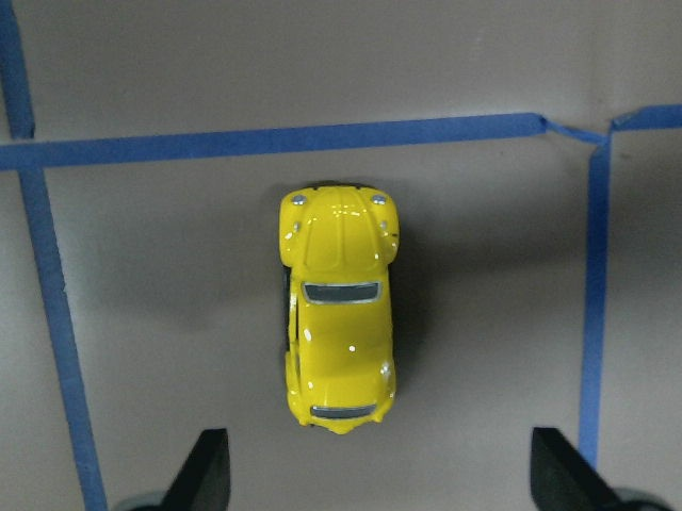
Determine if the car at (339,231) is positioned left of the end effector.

Yep.

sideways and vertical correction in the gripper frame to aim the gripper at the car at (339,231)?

1.4 centimetres to the left, then 6.4 centimetres up.

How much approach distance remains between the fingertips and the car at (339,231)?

3.9 centimetres.

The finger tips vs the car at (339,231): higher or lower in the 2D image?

Lower.

